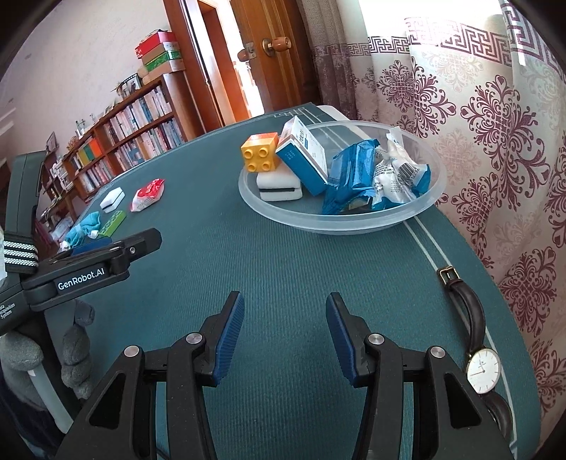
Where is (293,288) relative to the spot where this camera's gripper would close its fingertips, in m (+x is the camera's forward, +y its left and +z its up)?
(0.029, -0.006, 0.000)

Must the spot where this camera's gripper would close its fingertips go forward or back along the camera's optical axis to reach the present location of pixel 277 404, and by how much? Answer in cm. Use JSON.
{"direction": "back", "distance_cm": 2.8}

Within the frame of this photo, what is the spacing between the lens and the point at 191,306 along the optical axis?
6.54 inches

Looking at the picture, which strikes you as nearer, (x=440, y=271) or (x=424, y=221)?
(x=440, y=271)

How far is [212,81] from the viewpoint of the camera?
1.113 metres

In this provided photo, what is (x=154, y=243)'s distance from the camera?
0.515 feet

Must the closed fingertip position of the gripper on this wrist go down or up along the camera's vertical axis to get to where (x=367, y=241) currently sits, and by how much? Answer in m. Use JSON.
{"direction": "up", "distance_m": 0.035}

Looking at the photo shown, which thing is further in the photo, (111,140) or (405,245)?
(111,140)

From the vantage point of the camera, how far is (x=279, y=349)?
12.8cm

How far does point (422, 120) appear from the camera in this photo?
0.252 meters

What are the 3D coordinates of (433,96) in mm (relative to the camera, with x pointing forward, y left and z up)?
(206, -215, 206)

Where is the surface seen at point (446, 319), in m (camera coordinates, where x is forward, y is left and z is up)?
(0.108, -0.109, -0.053)

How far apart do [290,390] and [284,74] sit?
832 millimetres

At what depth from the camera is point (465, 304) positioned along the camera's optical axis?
101 millimetres

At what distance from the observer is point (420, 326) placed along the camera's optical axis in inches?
4.44

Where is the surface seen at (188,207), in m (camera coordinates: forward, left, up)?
(0.280, 0.133, 0.044)

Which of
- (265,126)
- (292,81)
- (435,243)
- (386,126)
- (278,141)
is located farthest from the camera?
(292,81)

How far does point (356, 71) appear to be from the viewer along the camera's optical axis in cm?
54.8

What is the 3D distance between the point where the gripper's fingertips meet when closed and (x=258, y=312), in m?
0.033

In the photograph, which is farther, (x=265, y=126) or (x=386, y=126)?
(x=265, y=126)

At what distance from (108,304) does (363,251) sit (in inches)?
11.08

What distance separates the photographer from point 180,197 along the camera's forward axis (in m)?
0.307

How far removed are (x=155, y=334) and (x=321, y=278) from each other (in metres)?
0.149

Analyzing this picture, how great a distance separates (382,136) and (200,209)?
271mm

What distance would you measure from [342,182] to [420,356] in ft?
0.482

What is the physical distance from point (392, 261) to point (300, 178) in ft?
0.380

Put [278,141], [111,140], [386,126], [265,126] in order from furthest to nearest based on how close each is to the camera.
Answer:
[111,140]
[265,126]
[386,126]
[278,141]
